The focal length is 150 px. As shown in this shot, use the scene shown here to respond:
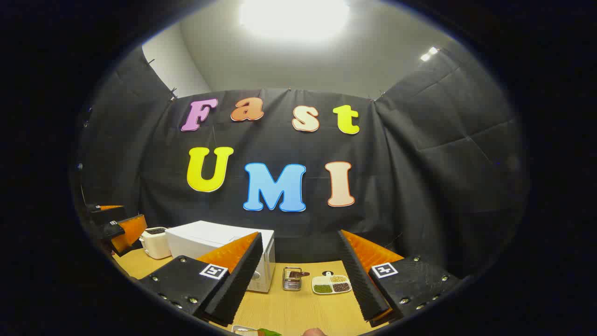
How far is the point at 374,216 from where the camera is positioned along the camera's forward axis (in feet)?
2.554

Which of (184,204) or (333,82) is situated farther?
(333,82)

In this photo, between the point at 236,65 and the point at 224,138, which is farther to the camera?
the point at 236,65

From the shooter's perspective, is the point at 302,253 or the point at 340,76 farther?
the point at 340,76

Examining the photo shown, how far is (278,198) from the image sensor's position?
79.9cm

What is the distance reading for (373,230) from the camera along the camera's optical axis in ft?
2.471

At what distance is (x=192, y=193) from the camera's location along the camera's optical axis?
2.367ft

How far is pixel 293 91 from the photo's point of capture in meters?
1.004

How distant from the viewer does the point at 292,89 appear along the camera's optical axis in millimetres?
1016

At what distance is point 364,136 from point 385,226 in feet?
2.223

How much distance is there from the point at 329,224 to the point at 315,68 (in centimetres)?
219.1

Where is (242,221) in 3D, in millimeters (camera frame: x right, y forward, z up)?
(-320, 736, -319)

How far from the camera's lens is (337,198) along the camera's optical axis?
0.824m

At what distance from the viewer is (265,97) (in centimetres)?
95.1

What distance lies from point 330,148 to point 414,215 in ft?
2.211

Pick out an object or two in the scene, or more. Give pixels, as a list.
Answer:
- white microwave oven [197,238]
- wooden bench [298,310]
- toaster [155,242]

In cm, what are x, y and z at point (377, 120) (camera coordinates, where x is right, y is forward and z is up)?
(56.8, 94.2, 42.5)

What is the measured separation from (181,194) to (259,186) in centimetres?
52.5
